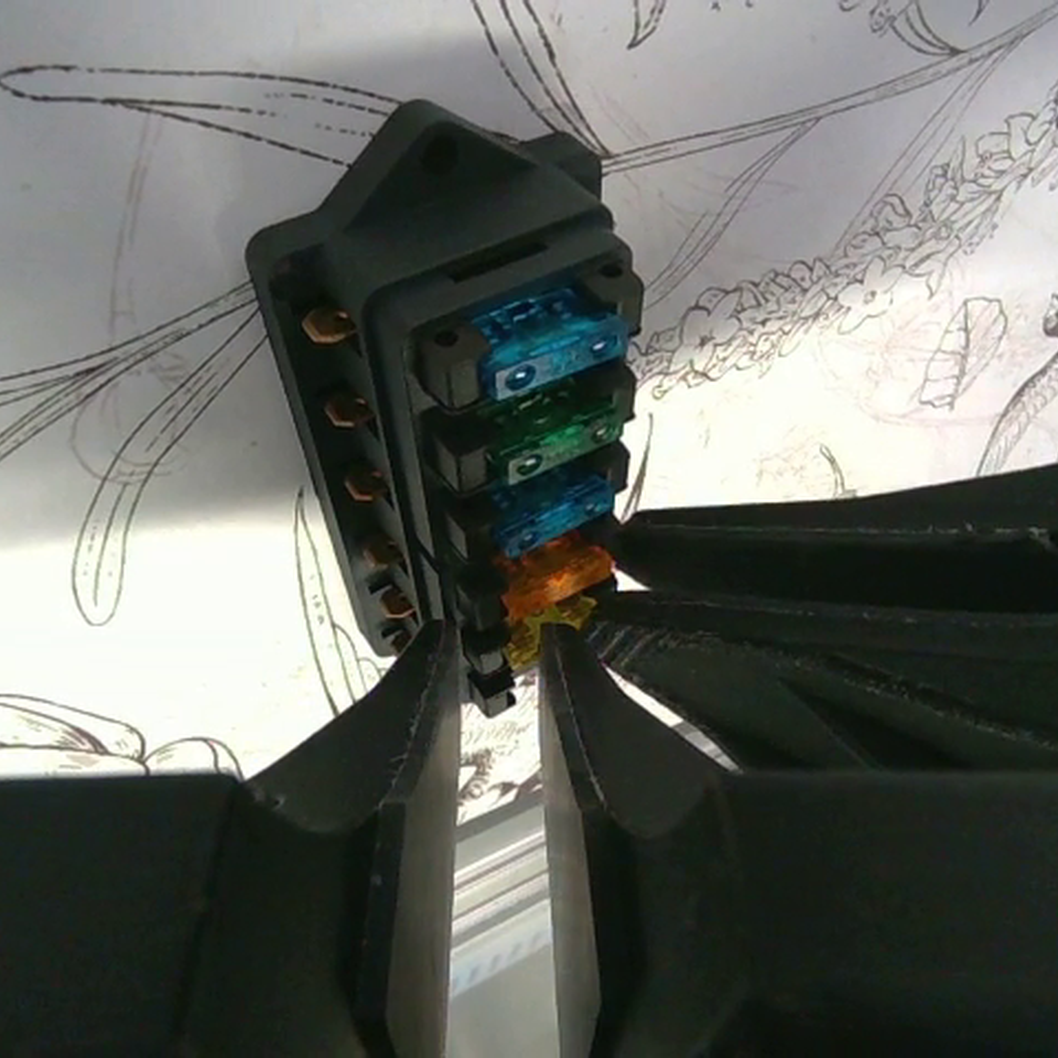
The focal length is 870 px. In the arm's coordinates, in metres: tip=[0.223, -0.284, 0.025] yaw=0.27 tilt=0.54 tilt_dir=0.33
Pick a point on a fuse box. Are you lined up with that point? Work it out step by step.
Fuse box: pixel (466, 375)
Going straight down, the gripper lands at: (474, 635)
Offset right in the image ~ -0.001 m
Offset up in the image ~ 0.060 m
Image right, in the arm's axes = (cos(yaw), sin(yaw)) = (cos(0.27), sin(0.27)) = (0.964, 0.267)
Image up, in the arm's axes = (-sin(yaw), cos(yaw)) = (-0.267, 0.964)
Move = offset right * image right + offset up * image up = -0.001 * (0.964, 0.267) + 0.060 * (-0.267, 0.964) = (-0.017, 0.058) m
Target = tip + move = (0.223, -0.284) + (-0.017, 0.058) = (0.206, -0.226) m
Length of the move = sqrt((-0.017)**2 + 0.058**2) = 0.060 m
Lined up (within 0.02 m)? 0.060 >= 0.02, so no
